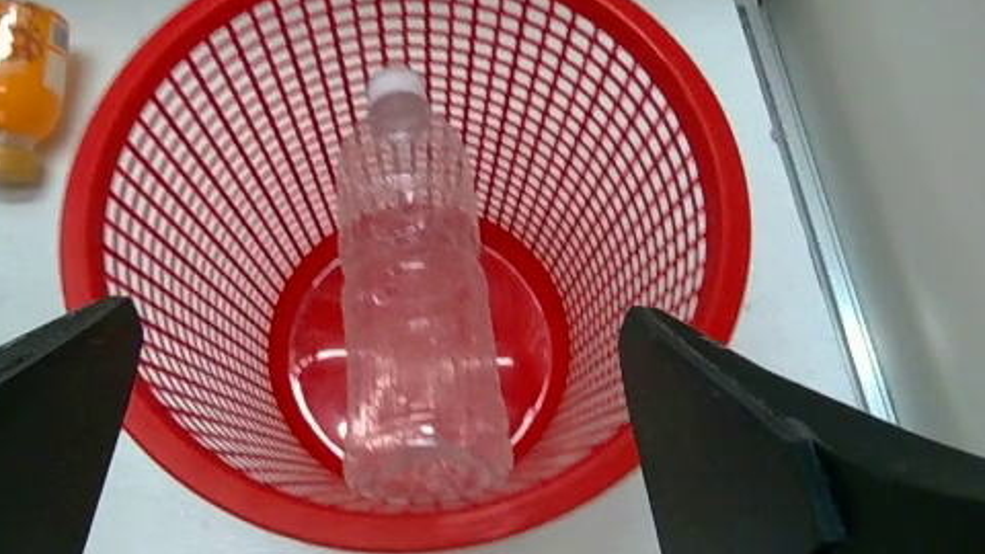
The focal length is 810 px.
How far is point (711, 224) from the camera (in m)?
0.296
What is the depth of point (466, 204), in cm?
36.3
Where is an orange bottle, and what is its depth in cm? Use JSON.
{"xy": [15, 56], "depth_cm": 53.0}
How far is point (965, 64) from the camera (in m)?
0.435
